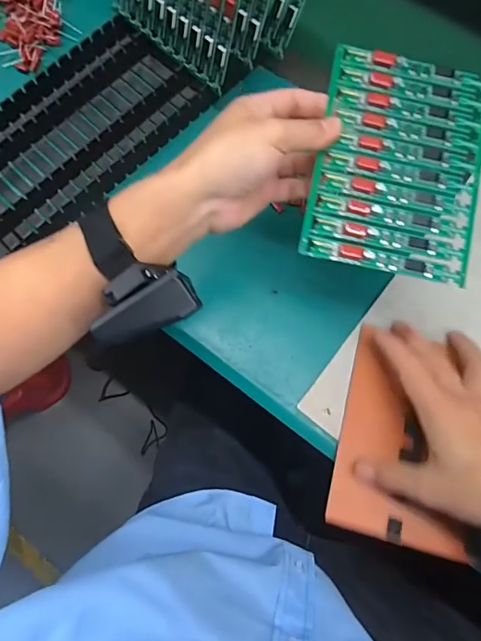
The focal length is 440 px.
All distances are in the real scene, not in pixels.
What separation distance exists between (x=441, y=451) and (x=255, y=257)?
22.8cm

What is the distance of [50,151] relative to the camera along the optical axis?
1.478 feet

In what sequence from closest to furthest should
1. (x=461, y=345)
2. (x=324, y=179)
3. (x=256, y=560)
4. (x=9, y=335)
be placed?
1. (x=9, y=335)
2. (x=324, y=179)
3. (x=461, y=345)
4. (x=256, y=560)

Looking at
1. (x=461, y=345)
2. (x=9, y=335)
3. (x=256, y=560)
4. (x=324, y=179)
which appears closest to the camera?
(x=9, y=335)

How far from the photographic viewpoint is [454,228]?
33.0cm

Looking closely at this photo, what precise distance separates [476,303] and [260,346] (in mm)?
207

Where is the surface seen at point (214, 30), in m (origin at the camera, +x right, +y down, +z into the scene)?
(-0.024, -0.266, 0.399)

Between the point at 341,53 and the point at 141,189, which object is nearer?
the point at 141,189

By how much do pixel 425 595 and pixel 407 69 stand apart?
56.1cm

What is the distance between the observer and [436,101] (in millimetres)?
336

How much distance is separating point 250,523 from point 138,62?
548 mm

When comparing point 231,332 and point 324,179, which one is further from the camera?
point 231,332

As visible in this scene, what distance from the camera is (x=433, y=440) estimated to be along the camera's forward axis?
329mm

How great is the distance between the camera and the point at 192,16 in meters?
0.405

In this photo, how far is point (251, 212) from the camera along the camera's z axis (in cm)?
33.0

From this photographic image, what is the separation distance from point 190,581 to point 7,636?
185 millimetres

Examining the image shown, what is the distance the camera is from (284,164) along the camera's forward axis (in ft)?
1.148

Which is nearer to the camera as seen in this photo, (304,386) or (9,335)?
(9,335)

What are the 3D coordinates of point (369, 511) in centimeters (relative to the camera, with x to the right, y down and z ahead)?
(10.4, 15.6, 37.3)

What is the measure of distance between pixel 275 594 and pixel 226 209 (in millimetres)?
344

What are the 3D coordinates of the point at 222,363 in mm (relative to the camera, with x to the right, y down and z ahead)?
(-18, 39, 406)

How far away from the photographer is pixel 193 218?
0.982ft

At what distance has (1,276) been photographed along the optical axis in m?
0.289
